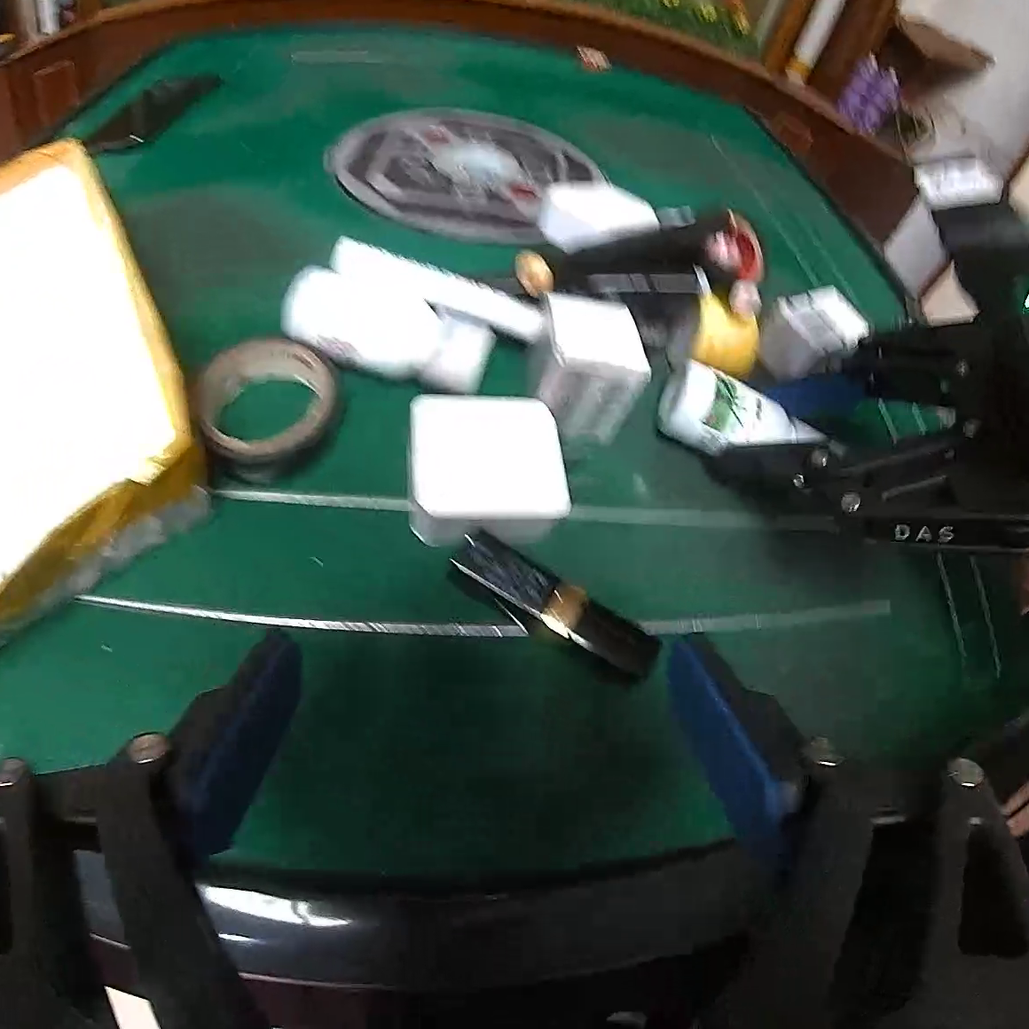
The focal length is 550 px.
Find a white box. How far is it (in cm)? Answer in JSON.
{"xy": [485, 458], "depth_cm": 17.9}
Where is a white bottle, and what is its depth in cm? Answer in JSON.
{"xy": [367, 325], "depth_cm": 19.4}
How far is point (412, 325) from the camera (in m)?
0.195
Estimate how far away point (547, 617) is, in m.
0.163
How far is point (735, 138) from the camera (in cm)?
48.8
